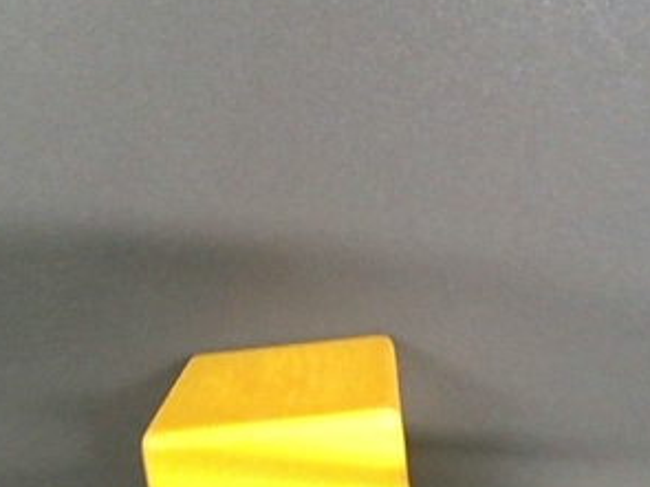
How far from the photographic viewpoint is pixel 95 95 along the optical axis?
20.0 cm

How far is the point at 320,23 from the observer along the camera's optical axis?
196mm

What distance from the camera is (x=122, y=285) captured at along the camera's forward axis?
8.15 inches

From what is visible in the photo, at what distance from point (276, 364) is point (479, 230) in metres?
0.06

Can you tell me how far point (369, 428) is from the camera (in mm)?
154

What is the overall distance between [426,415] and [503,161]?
0.214 feet

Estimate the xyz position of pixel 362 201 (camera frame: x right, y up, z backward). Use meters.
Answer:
(0.009, 0.010, -0.203)

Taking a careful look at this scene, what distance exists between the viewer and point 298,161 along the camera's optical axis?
0.20 metres

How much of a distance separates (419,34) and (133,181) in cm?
7.5

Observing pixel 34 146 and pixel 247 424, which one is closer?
pixel 247 424

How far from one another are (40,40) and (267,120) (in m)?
0.06

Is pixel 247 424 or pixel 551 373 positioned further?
pixel 551 373

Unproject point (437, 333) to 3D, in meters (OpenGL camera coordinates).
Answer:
(0.028, -0.022, -0.208)

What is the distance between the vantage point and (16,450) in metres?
0.21

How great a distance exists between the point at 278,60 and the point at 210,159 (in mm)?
28

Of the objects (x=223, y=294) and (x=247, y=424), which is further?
(x=223, y=294)

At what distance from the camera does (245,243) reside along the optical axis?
0.672 ft

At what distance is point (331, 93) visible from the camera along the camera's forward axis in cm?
19.9

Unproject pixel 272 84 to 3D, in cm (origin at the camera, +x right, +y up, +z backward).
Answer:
(-1.2, 3.7, -19.9)

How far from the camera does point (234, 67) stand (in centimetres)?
19.8

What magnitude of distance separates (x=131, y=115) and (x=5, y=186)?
0.03 meters
